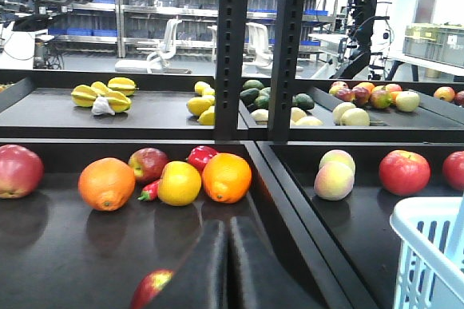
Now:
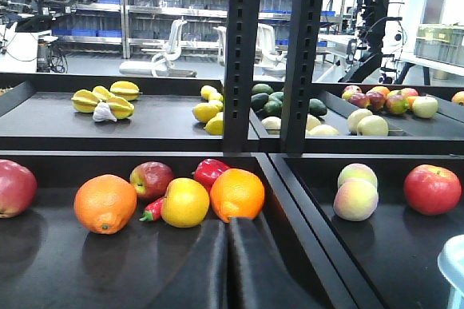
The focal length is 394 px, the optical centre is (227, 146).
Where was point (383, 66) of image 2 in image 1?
[372, 64]
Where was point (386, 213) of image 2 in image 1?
[362, 194]
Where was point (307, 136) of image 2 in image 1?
[292, 126]
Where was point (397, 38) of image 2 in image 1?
[384, 37]
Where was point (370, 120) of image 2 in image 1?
[353, 112]
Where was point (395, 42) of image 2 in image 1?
[383, 41]
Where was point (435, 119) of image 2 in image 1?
[417, 112]
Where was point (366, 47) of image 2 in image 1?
[356, 45]
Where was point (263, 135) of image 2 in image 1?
[252, 125]
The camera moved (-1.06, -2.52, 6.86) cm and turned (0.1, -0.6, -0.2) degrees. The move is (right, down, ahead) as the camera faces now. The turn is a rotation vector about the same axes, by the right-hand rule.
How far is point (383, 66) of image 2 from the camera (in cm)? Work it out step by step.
Match in image 1: (372, 64)
Lens distortion: small
With the camera's turn undone = (372, 64) rotated by (-0.1, 0.6, 0.2) degrees = (377, 65)
Parallax in x = 377 - 383 = -6 px, too small to triangulate
Depth by eye ≈ 237.5 cm
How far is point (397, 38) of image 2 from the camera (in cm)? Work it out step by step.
Match in image 1: (384, 37)
Lens distortion: small
With the camera's turn undone = (384, 37) rotated by (-0.1, 0.6, 0.2) degrees = (389, 38)
Parallax in x = 389 - 397 = -8 px, too small to triangulate
Depth by eye ≈ 229.0 cm
